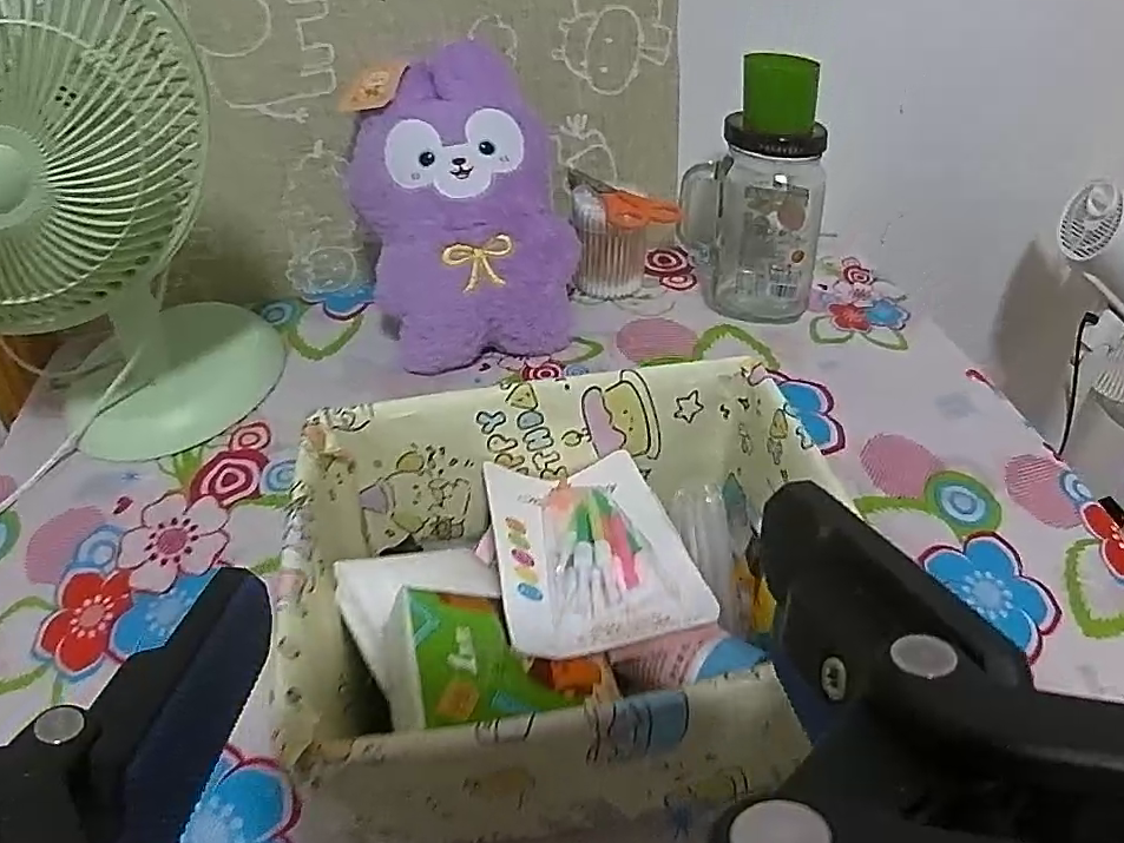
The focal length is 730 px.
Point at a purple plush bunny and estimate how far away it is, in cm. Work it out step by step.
Pixel: (465, 219)
Opposite edges: (369, 231), (552, 185)
Size in the image = √((552 - 369)² + (231 - 185)²) = 189 px
True size ≈ 12.7 cm
Distance from the camera = focal length · true size / size in the image = 730 · 12.7 / 189 = 49.1 cm
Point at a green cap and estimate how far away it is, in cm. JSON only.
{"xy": [782, 93], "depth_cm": 42.3}
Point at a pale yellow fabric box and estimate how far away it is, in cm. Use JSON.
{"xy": [510, 774], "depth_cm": 17.7}
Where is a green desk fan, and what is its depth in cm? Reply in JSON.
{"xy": [37, 172], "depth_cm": 27.8}
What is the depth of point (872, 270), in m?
0.570
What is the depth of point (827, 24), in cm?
52.3
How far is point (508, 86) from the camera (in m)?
0.483
